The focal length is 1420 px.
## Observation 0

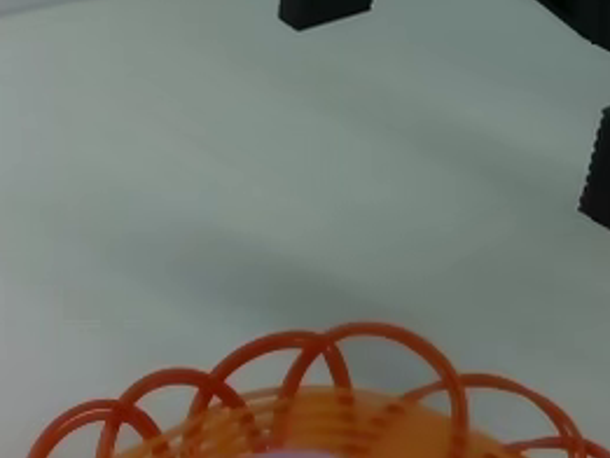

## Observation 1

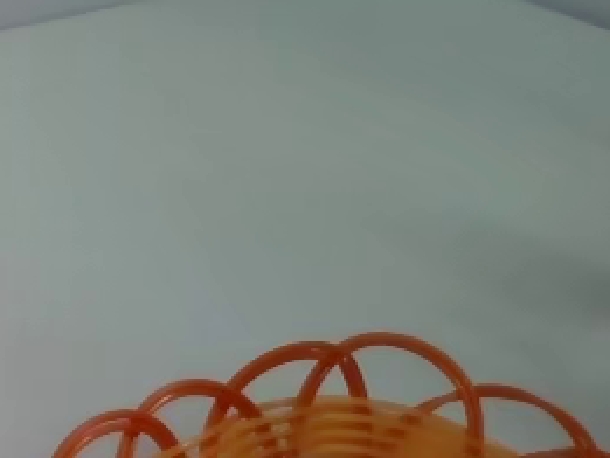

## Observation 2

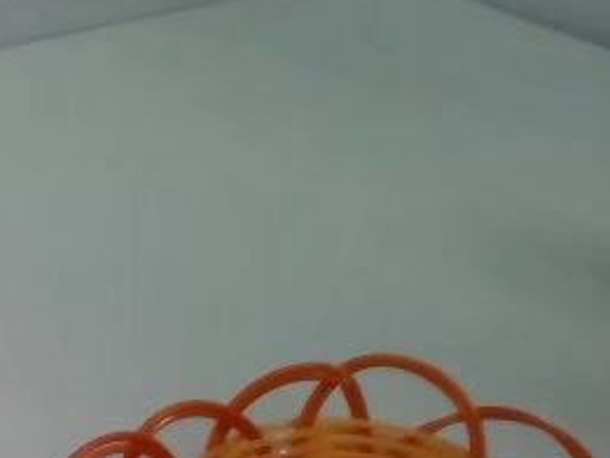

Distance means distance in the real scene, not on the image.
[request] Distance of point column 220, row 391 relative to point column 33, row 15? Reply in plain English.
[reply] Somewhere around 25.9 cm.
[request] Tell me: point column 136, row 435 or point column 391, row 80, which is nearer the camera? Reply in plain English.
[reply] Pretty sure it's point column 136, row 435.
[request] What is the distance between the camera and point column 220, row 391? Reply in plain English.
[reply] Roughly 39.1 cm from the viewpoint.
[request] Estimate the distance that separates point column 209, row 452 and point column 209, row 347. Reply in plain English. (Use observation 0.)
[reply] roughly 9.6 cm
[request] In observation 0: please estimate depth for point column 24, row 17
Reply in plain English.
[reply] 59.7 cm or so.
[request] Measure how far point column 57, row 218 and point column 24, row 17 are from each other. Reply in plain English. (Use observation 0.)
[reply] Estimated: 18.1 cm.
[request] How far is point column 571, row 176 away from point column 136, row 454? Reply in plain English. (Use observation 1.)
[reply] Somewhere around 30.4 cm.
